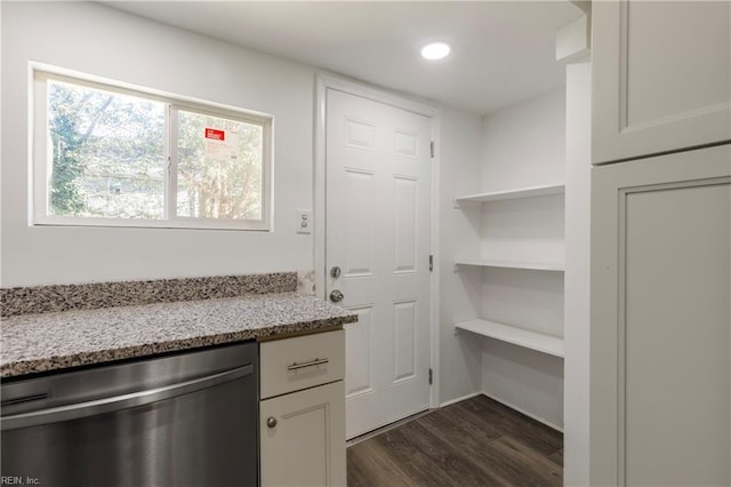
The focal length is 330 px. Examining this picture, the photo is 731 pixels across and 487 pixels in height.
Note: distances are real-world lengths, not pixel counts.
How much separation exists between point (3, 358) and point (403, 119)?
2.13 meters

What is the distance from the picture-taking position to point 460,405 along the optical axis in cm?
242

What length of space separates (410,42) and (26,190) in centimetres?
172

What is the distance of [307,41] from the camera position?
1.61m

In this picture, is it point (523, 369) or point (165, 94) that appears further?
point (523, 369)

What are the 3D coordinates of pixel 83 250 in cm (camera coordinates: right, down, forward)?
(-113, 3, 132)

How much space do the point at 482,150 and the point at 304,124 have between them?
59.0 inches

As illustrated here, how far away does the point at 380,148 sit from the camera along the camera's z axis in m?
2.12

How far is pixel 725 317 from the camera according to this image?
60cm

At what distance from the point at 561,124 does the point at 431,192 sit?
920 millimetres

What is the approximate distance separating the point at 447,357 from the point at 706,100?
2.09 m

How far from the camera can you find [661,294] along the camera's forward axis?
675 mm

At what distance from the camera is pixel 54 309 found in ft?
4.10

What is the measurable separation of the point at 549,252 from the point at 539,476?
4.21 ft

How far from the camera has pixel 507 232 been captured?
2434 mm

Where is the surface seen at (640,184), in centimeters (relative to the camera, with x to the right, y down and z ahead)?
(59, -13, 71)

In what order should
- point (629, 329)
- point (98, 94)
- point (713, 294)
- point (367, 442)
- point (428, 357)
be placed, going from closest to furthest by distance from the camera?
point (713, 294) → point (629, 329) → point (98, 94) → point (367, 442) → point (428, 357)

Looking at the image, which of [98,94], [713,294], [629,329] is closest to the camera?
[713,294]

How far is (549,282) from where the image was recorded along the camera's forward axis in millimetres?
2180

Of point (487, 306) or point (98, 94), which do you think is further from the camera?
point (487, 306)

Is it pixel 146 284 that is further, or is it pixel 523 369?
pixel 523 369

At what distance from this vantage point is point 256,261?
1.69 metres

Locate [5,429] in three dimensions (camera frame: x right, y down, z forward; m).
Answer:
(-0.85, 0.44, 0.77)
